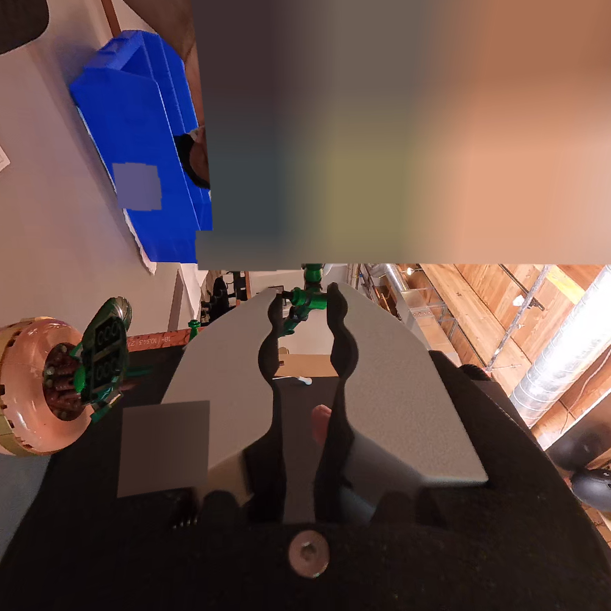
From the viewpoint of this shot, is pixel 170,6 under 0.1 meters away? nope
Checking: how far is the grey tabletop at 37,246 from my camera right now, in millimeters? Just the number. 317
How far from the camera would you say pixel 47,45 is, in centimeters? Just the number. 38.4
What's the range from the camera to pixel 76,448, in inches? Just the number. 2.7
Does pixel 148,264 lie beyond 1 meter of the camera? nope
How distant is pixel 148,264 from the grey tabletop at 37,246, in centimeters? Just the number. 26.7
